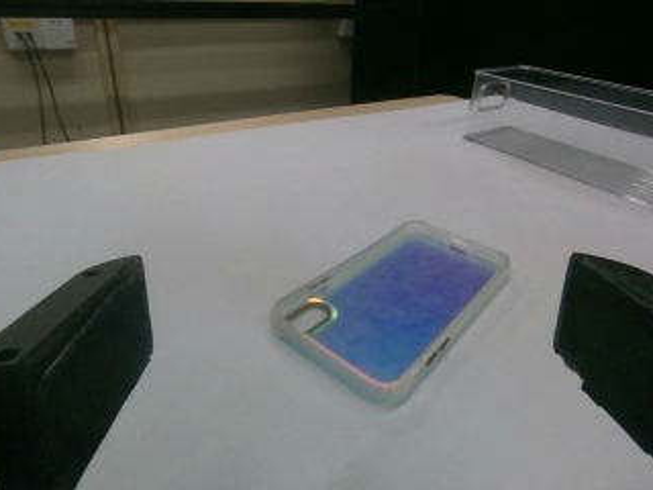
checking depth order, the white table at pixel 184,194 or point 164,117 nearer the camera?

the white table at pixel 184,194

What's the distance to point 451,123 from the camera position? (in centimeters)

54.6 cm

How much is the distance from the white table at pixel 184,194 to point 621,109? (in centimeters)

36.2 cm

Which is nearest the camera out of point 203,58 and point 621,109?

point 621,109

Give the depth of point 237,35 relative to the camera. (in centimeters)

154.3 cm

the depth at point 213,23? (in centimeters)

146.8 cm

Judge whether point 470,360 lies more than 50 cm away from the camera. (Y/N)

N

